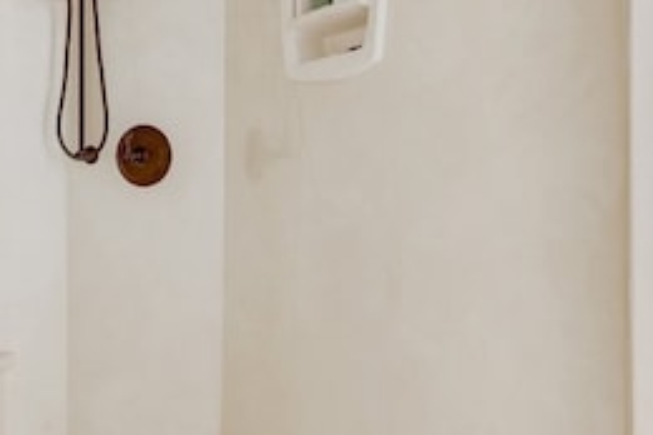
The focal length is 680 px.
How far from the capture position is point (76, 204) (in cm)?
203

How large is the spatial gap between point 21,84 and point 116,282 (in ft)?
2.16

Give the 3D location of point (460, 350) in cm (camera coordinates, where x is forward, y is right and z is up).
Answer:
(114, 21, -21)

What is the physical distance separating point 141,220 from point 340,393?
86 centimetres

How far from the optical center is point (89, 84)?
6.47 feet

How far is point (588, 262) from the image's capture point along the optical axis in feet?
3.06

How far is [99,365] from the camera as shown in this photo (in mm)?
2044

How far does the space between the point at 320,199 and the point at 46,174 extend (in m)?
0.98

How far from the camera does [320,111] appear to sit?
1466 millimetres

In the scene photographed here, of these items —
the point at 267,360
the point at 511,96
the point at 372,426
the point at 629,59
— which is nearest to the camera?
the point at 629,59

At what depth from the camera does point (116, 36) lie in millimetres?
1943

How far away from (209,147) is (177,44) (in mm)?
315

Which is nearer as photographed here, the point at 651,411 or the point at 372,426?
the point at 651,411

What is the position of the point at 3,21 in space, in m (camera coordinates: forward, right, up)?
(1.88, -0.95, 0.58)

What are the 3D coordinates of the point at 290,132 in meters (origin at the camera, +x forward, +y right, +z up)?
(1.59, -0.09, 0.21)

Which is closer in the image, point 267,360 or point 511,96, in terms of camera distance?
point 511,96

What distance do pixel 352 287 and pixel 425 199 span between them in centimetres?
29

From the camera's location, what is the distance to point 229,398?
1.93 meters

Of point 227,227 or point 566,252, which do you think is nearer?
point 566,252

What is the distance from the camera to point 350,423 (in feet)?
4.65

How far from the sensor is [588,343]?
0.94m

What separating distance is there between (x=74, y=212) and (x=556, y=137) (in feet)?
5.07

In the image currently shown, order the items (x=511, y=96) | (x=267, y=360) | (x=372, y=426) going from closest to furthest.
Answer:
(x=511, y=96) < (x=372, y=426) < (x=267, y=360)
